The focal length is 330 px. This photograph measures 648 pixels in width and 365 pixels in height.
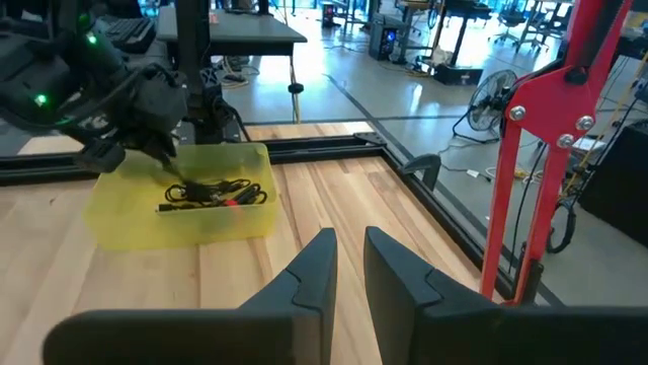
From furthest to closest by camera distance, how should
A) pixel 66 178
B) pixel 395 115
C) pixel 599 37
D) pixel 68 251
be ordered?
pixel 395 115, pixel 66 178, pixel 68 251, pixel 599 37

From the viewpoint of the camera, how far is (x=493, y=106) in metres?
2.806

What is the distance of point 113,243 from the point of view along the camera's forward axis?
437mm

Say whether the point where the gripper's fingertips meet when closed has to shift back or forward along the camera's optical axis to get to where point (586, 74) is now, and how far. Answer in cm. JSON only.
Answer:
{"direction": "forward", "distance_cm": 7.7}

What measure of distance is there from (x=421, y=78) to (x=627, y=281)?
3242mm

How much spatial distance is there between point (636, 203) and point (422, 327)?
100.98 inches

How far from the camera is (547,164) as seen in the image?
0.226 meters

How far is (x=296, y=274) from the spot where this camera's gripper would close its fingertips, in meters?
0.042

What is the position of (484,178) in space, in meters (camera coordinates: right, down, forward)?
(1.172, -0.040, 2.356)

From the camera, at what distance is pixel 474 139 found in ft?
9.532

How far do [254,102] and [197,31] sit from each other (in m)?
2.797

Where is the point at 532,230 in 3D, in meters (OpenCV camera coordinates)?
(0.167, 0.036, 0.258)

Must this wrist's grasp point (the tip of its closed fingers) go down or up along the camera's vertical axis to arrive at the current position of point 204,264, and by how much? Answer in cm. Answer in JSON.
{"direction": "down", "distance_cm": 8.9}

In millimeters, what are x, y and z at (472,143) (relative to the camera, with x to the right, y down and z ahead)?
(1308, -356, 2844)

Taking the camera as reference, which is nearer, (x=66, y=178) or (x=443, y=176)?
(x=66, y=178)

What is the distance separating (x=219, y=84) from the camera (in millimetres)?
587

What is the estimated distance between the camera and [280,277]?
0.227ft

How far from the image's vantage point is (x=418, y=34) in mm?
4823

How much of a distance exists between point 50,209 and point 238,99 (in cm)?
291.5

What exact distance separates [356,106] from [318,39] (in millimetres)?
2776

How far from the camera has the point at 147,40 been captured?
1.086 meters

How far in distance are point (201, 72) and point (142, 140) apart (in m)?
0.174

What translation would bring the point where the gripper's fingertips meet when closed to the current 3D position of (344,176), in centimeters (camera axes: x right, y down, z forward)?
(3.5, -3.4, 54.7)

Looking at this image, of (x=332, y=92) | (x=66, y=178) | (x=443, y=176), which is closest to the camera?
(x=66, y=178)

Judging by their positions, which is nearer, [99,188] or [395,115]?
[99,188]

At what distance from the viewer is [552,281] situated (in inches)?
63.71

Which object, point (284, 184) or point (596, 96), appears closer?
point (596, 96)
